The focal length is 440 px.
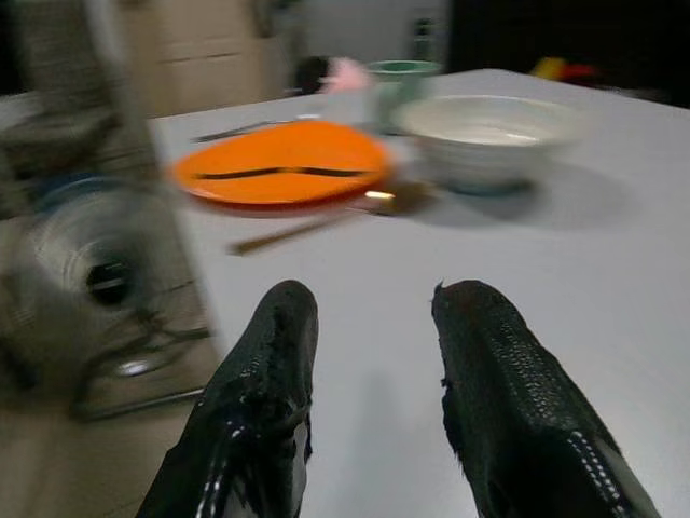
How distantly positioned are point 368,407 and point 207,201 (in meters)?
0.29

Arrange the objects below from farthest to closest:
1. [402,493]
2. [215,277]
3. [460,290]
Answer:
[215,277]
[402,493]
[460,290]

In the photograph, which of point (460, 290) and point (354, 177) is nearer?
point (460, 290)

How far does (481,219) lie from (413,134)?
9.5cm

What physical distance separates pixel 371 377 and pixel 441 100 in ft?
1.10

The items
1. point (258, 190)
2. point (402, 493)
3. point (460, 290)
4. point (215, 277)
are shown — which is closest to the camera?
point (460, 290)

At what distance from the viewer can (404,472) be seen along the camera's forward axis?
18.5 cm

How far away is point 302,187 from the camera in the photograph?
442 millimetres

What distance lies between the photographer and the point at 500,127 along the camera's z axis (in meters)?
0.46

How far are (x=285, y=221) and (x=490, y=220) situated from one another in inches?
6.95

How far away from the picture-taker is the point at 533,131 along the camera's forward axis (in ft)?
1.42

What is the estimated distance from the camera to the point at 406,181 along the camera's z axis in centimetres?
43.8

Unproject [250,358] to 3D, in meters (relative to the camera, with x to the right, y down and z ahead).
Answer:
(-0.015, 0.016, 0.068)

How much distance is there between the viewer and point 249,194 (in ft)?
1.42

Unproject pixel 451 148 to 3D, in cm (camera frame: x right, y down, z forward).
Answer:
(8.8, -8.9, 36.6)

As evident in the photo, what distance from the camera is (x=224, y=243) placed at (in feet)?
1.20

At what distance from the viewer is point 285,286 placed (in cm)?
9.6

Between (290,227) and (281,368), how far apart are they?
12.57 inches

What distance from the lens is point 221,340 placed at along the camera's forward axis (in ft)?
0.88

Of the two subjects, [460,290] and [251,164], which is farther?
[251,164]

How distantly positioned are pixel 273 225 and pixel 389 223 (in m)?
0.10

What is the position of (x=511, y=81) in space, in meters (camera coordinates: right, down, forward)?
(0.317, -0.331, 0.834)

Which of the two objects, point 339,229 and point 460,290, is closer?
point 460,290
